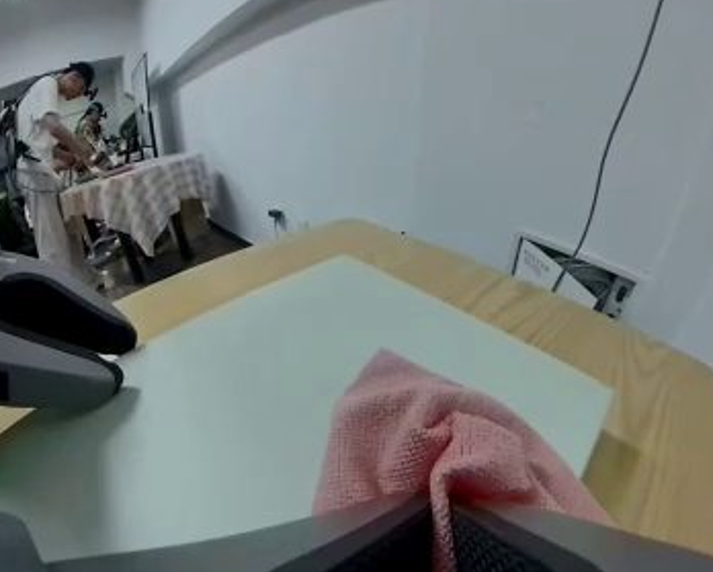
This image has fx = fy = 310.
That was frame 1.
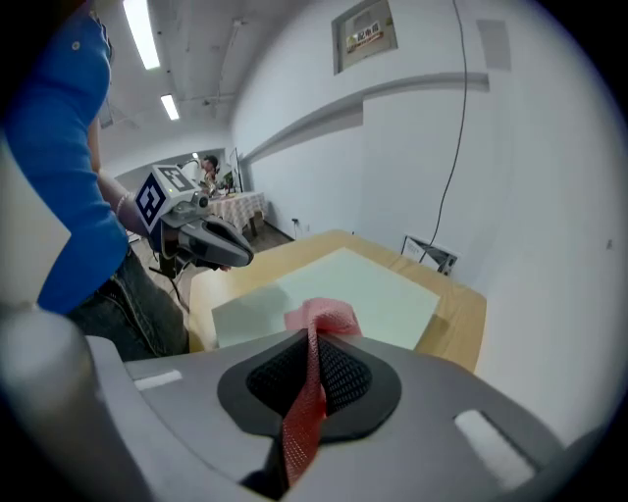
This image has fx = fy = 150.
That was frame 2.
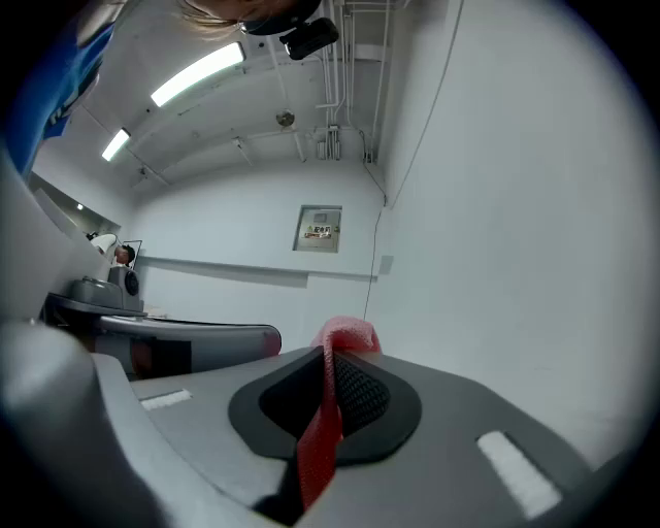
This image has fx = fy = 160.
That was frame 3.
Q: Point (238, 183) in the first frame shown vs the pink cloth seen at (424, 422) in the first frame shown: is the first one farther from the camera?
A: Yes
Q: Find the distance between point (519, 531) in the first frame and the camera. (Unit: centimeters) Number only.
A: 5.9
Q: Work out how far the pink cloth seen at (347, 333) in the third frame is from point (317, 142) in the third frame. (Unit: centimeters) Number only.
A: 229.8
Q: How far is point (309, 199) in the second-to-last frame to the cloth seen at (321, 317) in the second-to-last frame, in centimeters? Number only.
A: 160.6
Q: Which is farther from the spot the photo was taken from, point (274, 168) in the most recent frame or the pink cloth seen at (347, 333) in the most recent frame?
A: point (274, 168) in the most recent frame
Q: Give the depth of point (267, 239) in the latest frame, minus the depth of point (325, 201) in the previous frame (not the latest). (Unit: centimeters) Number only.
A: 26.2
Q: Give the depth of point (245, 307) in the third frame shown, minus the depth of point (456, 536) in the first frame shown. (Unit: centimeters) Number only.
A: 151.8
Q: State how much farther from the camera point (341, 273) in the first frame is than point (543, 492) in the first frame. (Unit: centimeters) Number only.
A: 17.7
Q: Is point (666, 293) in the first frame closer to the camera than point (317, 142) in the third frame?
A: Yes
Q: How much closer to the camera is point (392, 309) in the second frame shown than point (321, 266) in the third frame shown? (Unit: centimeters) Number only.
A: 128.4
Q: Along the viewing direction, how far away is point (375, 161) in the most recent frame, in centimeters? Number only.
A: 178.3
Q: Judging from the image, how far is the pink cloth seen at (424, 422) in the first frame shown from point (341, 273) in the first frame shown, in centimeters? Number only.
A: 16.7
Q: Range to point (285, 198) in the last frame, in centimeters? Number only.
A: 176.1
